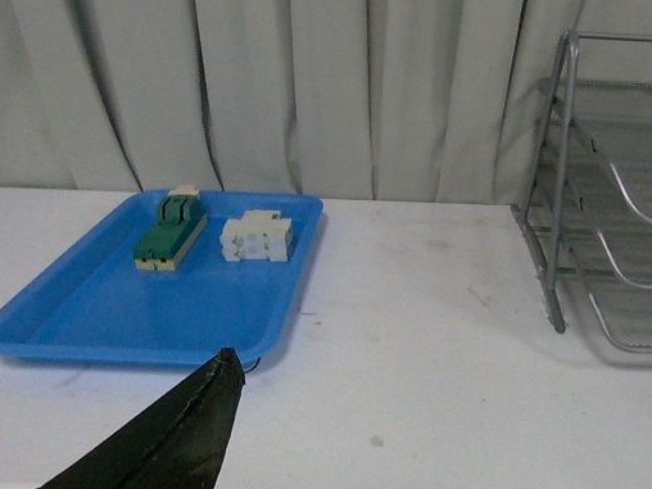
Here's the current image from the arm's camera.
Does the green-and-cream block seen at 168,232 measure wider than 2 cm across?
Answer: yes
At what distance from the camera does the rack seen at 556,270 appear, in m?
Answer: 0.554
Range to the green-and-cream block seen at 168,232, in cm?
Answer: 59.8
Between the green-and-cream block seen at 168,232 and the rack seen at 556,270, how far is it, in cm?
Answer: 44.4
